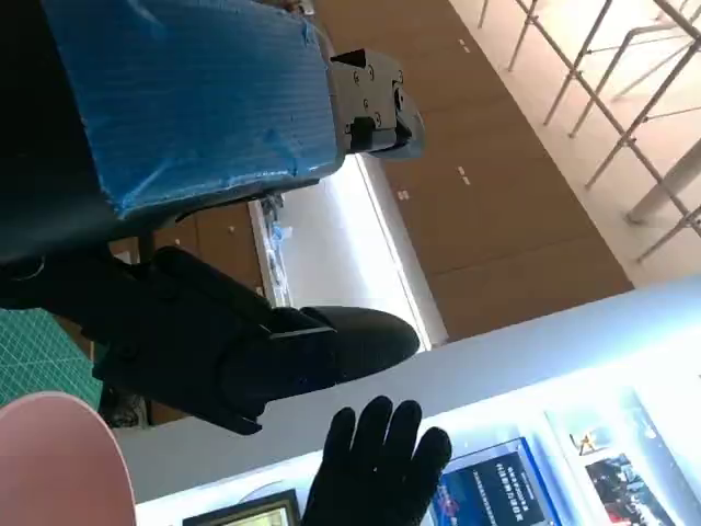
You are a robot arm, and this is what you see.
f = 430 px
1. what depth is the spot at x=496, y=137 at
7.1ft
2. How far off is the spot at x=651, y=20 from the spot at x=452, y=375?
9.2ft
3. From where this photo was taken, how far away is the spot at x=651, y=20?
8.4ft
4. Depth check: which is nearer the camera, the spot at x=452, y=375 or the spot at x=365, y=172?
the spot at x=452, y=375
5. Is the spot at x=599, y=63 or the spot at x=572, y=381 the nearer one?
the spot at x=572, y=381
6. how far apart the spot at x=496, y=137 and the spot at x=572, y=381
4.9ft
7. Given 8ft, is the spot at x=561, y=324 nearer the camera than that?
yes
